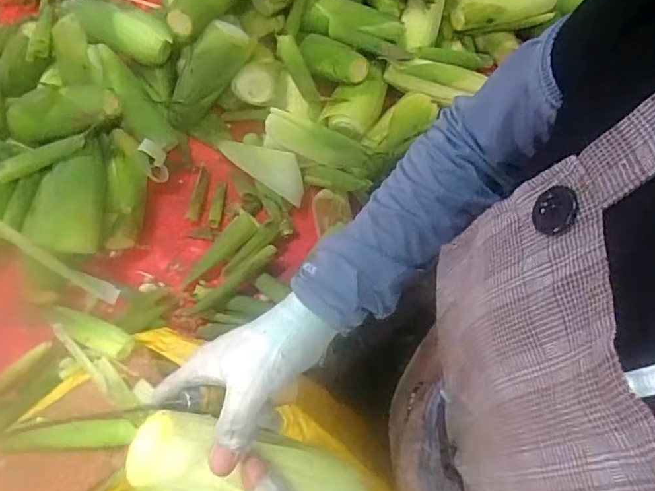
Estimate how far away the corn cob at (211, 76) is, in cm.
80.2
